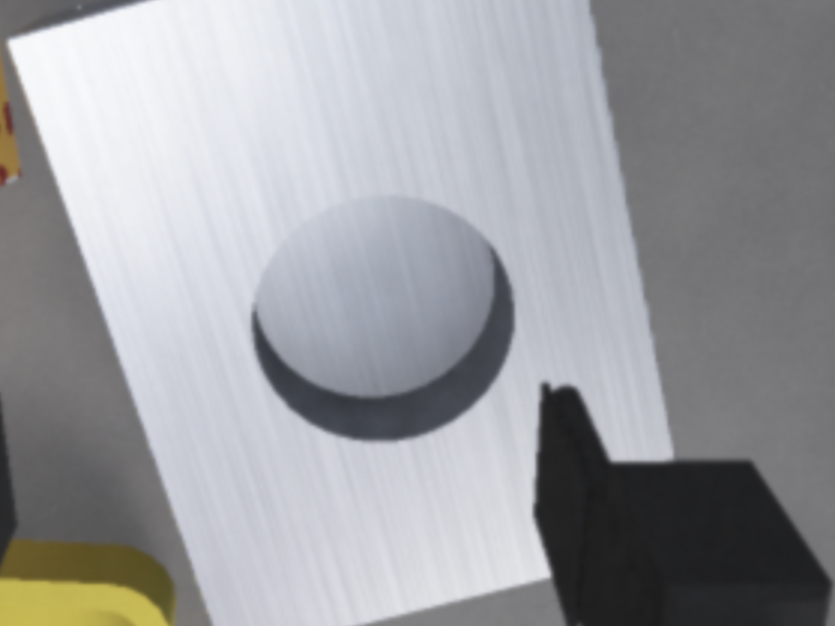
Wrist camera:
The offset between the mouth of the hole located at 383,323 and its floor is 1.7cm.
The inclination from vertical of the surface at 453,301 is 90°.
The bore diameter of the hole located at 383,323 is 4.0cm.
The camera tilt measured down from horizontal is 68°.
